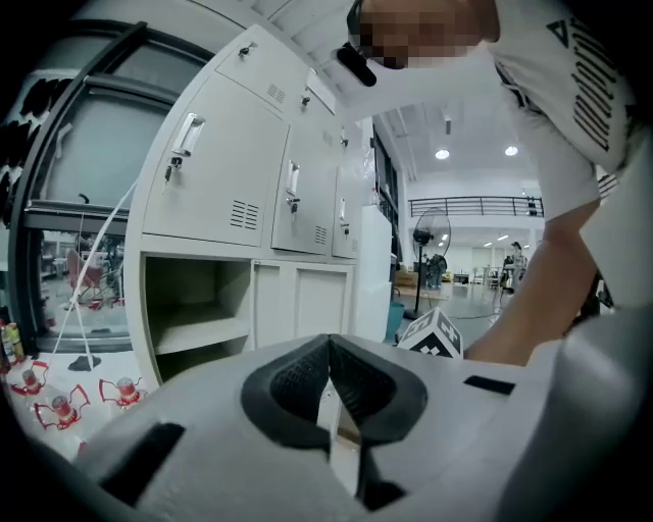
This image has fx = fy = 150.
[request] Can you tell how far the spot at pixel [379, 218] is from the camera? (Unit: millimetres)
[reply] 962 millimetres
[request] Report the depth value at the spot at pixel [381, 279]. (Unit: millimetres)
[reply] 1073 millimetres
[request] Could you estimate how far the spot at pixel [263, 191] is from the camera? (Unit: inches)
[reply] 15 inches
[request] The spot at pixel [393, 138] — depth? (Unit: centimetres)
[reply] 385 centimetres
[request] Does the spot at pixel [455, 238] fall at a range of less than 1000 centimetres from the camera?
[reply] Yes
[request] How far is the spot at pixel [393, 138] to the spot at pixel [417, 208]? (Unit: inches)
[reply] 116 inches
